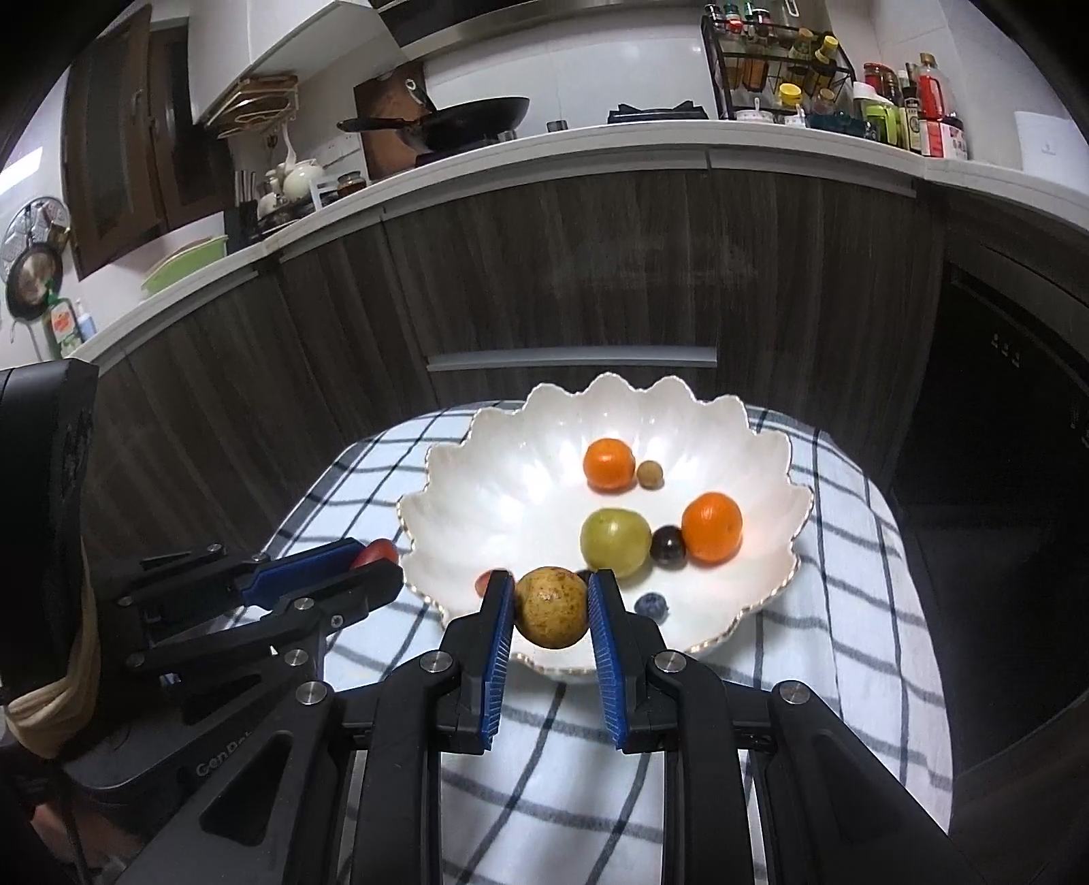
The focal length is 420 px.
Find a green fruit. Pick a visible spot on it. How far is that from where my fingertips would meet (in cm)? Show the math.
Where the fingertips would meet: at (554, 585), depth ≈ 12.9 cm
Green fruit: at (614, 539), depth ≈ 26.1 cm
Ahead = object depth − fingertip depth = 26.1 − 12.9 = 13.2 cm
Right of the fingertips ≈ 3.9 cm
Down from the fingertips ≈ 0.8 cm
Straight-line distance = √(ahead² + right² + down²) = √(13.2² + 3.9² + 0.8²) = 13.8 cm
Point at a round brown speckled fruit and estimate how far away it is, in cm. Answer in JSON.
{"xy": [550, 597], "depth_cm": 11.6}
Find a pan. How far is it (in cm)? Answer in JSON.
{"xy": [455, 127], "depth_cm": 66.2}
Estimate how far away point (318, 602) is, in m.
0.119
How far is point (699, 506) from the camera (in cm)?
26.6
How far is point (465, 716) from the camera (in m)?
0.068
